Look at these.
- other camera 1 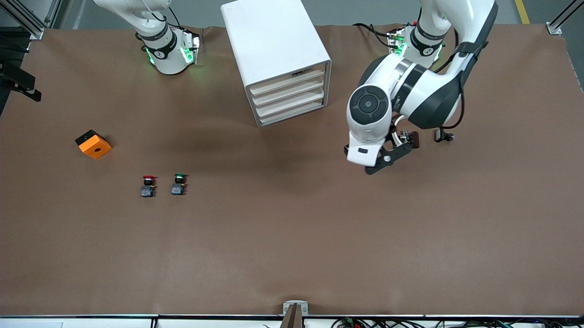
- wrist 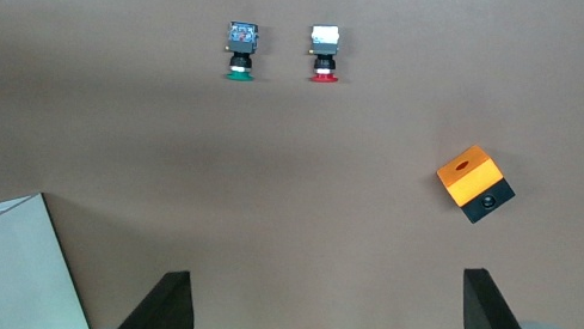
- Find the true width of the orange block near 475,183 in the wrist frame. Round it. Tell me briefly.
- I'd say 7 cm.
